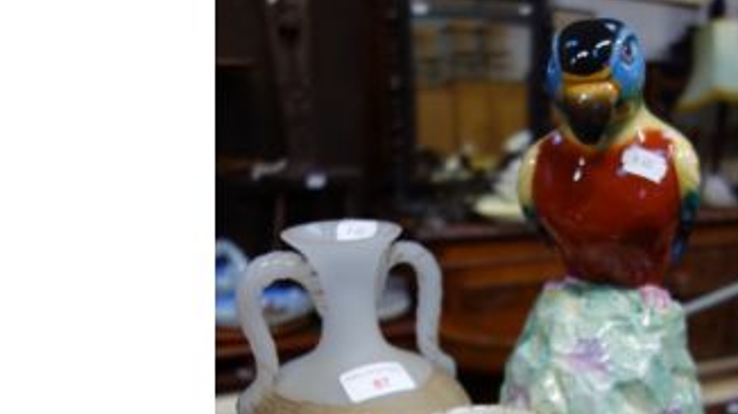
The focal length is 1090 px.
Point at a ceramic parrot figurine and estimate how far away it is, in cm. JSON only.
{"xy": [614, 295], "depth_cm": 64.9}
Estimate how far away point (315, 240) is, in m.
0.59
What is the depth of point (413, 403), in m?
0.61
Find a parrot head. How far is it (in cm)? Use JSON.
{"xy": [596, 78], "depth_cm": 56.9}
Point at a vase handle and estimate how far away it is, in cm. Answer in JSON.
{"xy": [256, 320], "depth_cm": 60.6}
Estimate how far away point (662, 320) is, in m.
0.65
